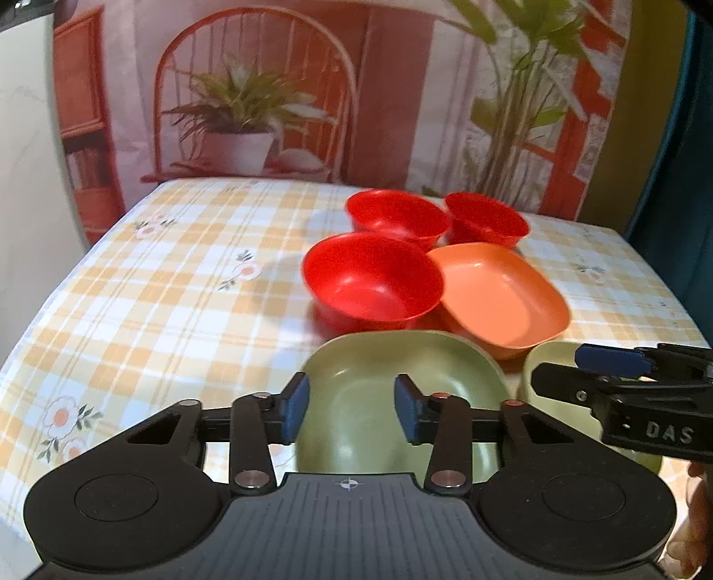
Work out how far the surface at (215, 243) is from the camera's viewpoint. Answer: 0.373 meters.
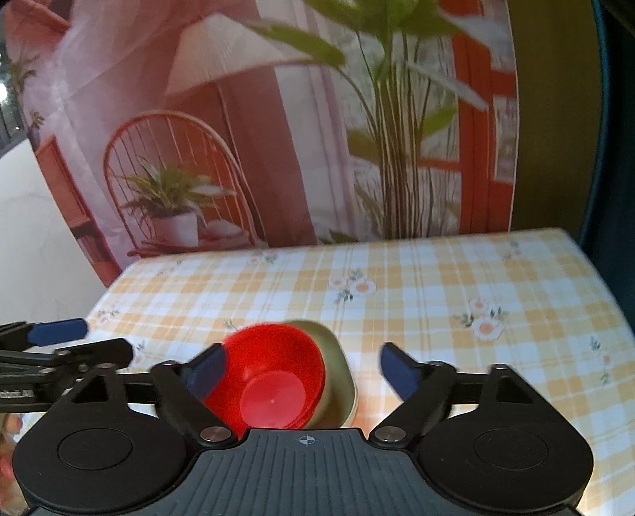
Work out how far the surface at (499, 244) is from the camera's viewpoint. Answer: 0.417 meters.
